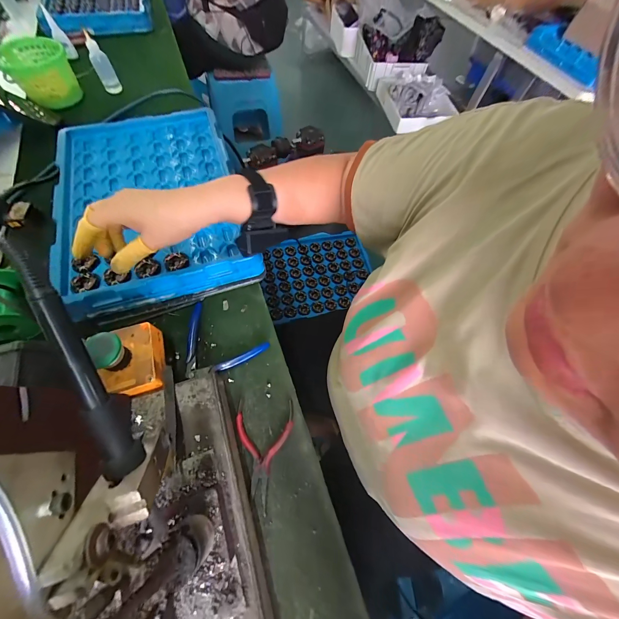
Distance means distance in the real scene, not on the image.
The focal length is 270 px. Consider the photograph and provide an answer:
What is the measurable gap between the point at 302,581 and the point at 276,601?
1.22 inches

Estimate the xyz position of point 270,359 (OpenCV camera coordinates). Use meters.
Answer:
(-0.055, 0.070, 0.373)

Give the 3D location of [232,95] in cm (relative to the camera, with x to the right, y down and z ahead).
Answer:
(-34.2, -95.3, 118.0)

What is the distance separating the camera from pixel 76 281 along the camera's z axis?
0.356 m

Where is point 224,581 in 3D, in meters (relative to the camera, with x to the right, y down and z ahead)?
(-0.074, 0.237, 0.231)

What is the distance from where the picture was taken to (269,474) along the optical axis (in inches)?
12.18

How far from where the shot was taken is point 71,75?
0.594 meters

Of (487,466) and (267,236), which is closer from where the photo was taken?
(487,466)

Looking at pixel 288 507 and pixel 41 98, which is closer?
pixel 288 507

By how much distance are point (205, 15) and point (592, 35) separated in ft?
4.225

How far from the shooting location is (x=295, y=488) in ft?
1.032

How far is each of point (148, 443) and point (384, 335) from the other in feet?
0.694

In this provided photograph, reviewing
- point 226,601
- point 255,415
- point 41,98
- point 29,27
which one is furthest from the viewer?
point 29,27

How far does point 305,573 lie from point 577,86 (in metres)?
1.346

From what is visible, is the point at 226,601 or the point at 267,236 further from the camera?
the point at 267,236

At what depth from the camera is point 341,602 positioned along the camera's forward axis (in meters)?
0.278

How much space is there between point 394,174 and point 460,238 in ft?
0.372

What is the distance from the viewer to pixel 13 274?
1.153 ft

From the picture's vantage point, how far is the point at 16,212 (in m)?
0.425

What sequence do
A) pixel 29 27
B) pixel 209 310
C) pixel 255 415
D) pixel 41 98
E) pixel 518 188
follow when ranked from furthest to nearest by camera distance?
pixel 29 27 → pixel 41 98 → pixel 209 310 → pixel 255 415 → pixel 518 188

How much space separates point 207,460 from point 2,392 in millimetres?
168

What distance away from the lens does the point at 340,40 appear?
5.272ft

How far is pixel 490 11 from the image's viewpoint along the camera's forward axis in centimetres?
90.3
